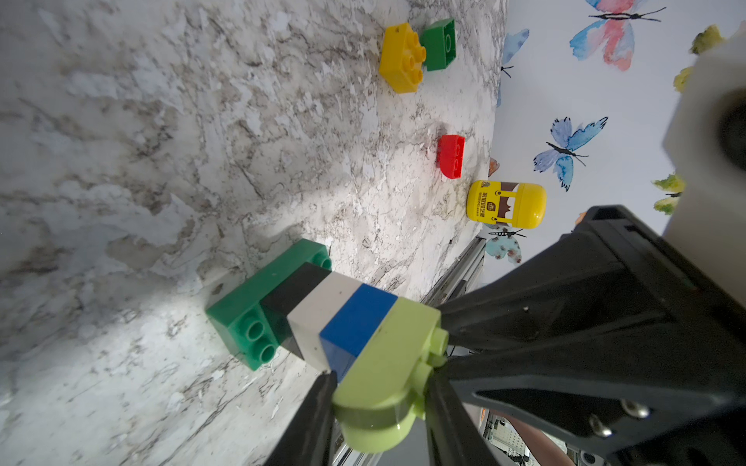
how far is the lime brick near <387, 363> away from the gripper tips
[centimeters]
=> 1.6 cm
